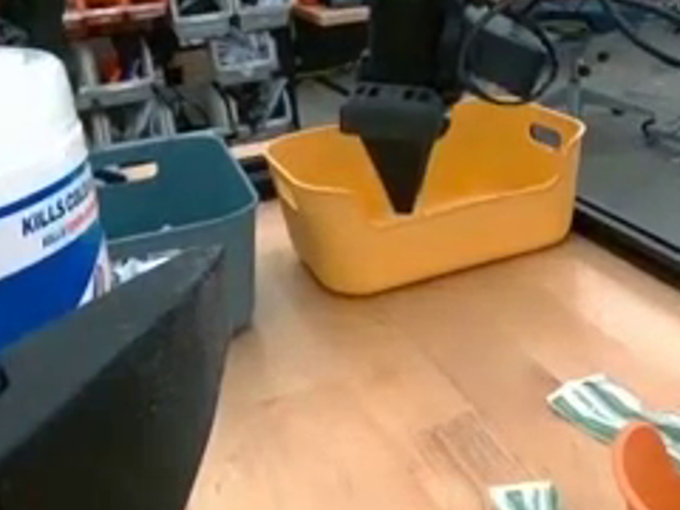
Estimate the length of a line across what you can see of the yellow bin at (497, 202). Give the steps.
Real span ≈ 19.4 cm
Edge pixels: (288, 221), (577, 168)
Span in the image = √((577 − 288)² + (221 − 168)²) = 294 px
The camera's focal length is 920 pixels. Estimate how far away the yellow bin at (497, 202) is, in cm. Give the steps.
Depth = focal length × real span / span in the image = 920 × 19.4 / 294 = 60.7 cm
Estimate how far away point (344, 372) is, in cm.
49.3
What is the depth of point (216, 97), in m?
2.29
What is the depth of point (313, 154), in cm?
67.3
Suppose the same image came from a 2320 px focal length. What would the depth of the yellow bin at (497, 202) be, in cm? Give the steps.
Depth = focal length × real span / span in the image = 2320 × 19.4 / 294 = 153.1 cm
